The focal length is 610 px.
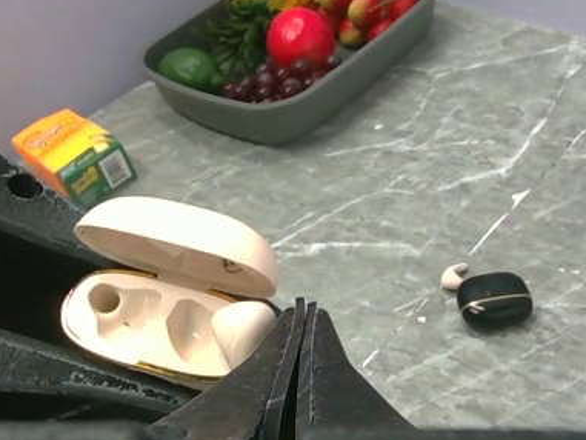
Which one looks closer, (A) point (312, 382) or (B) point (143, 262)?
(A) point (312, 382)

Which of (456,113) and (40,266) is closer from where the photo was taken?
(40,266)

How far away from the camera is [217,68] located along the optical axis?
2.332 ft

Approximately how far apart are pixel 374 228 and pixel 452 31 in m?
0.36

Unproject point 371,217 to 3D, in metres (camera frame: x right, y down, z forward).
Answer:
(0.072, -0.002, 0.552)

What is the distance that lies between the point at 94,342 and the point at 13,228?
0.04 meters

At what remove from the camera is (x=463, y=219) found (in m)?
0.53

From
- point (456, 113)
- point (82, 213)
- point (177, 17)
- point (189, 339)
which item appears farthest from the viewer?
point (177, 17)

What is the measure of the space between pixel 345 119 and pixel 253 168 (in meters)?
0.12

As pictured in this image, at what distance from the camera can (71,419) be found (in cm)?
16.1

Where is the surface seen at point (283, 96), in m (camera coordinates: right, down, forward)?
(-0.009, -0.128, 0.635)

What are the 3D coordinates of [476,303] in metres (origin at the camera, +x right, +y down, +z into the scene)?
(0.135, 0.062, 0.436)

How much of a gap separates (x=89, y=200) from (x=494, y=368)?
0.43 metres

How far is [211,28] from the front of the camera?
775 mm

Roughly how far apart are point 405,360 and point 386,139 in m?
0.27

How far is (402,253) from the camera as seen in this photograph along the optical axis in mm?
513

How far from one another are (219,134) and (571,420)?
46.7 cm

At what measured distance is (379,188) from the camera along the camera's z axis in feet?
1.90

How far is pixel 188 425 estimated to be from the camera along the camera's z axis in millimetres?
78

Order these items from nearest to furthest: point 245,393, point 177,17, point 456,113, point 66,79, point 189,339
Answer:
point 245,393, point 189,339, point 456,113, point 66,79, point 177,17

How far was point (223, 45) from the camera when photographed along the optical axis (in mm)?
744

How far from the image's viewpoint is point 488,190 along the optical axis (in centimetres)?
55.1

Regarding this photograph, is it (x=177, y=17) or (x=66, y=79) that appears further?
(x=177, y=17)
